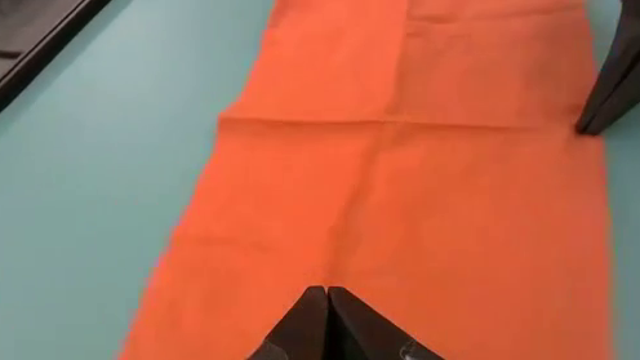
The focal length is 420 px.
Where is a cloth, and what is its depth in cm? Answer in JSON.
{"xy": [401, 185], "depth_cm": 26.1}
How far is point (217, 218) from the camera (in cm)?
28.1
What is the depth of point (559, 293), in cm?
20.3
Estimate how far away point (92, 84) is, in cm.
43.2
